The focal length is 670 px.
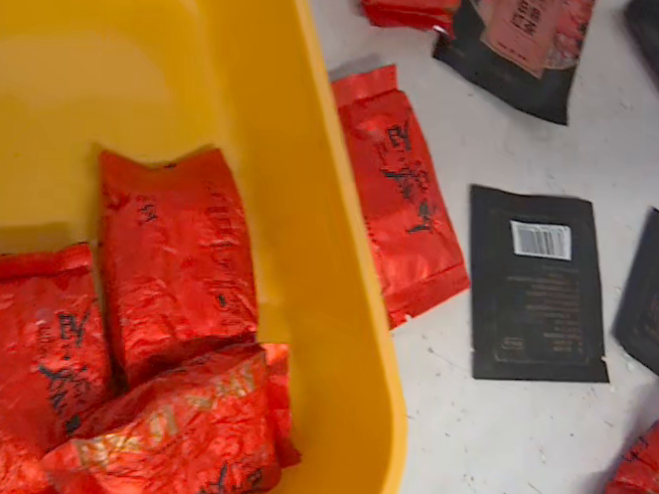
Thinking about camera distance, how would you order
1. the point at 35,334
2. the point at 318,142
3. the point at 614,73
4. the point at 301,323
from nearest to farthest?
the point at 35,334 → the point at 318,142 → the point at 301,323 → the point at 614,73

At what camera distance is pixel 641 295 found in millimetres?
391

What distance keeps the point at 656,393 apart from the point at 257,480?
0.242 metres

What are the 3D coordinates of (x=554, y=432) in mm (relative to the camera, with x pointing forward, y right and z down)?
(354, 107, 87)

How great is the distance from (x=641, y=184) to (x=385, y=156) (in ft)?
0.563

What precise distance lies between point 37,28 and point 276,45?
97 millimetres

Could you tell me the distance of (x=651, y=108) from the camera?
1.375ft

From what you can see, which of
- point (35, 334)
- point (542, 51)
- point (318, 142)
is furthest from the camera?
point (542, 51)

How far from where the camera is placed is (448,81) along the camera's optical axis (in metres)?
0.354

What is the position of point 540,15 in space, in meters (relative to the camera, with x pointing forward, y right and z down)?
(0.378, 0.106, -0.113)

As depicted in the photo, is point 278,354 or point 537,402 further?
point 537,402

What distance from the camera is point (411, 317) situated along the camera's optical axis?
31.4 cm

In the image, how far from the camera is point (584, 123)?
39.3 cm

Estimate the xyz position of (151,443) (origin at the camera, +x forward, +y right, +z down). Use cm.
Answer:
(21.6, -6.0, 6.2)

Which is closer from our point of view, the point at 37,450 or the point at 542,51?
the point at 37,450

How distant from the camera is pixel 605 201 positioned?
0.393m

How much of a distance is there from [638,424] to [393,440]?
7.99 inches

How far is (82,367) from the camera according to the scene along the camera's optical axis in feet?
0.744

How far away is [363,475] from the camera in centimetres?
24.0

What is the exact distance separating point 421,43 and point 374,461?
0.201 meters

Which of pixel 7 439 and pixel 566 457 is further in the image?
pixel 566 457

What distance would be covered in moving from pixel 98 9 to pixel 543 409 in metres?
0.273

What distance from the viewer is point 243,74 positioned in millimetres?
277
